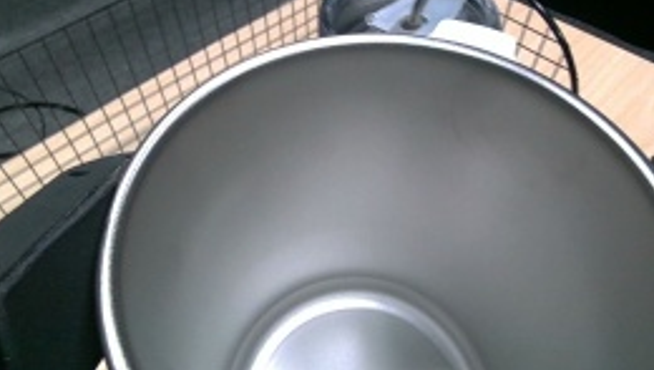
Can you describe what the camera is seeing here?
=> The view looks down into an open, round grey metal container with a shiny rim, which fills most of the picture. Around it are a black wire grid, some dark cables and a dark object on the left. Behind the rim there is also something clear or bluish and a small white piece.
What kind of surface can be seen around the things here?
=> There is a light, wood-coloured surface under a black wire grid.
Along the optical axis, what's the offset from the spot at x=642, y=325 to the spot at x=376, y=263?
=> around 1.5 inches
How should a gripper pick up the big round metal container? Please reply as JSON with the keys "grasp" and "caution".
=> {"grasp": "Close the fingers over the rim, with one finger inside the wall and one outside", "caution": "The metal looks smooth and may slip, so grip firmly and lift it straight up"}
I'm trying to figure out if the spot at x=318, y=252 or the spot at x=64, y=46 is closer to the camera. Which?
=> the spot at x=318, y=252
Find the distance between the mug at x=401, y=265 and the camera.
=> around 4.7 inches
